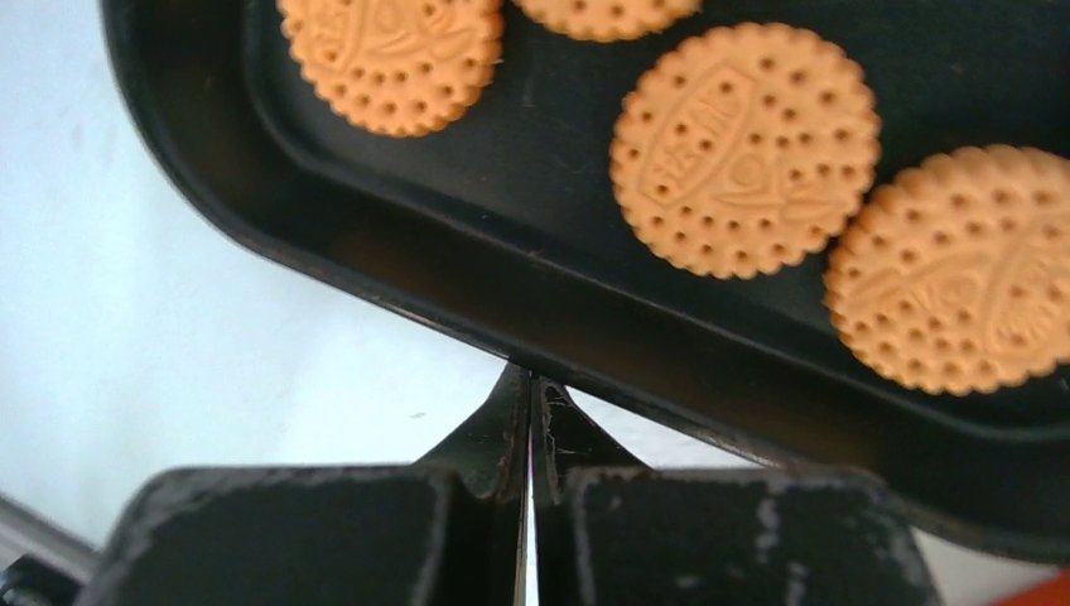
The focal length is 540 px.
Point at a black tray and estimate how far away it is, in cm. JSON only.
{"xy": [458, 224], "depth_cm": 13.6}
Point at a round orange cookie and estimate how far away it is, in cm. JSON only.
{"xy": [745, 152], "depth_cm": 10.0}
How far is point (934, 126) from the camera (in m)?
0.10
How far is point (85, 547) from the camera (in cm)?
29.8
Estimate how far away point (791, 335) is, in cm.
12.4
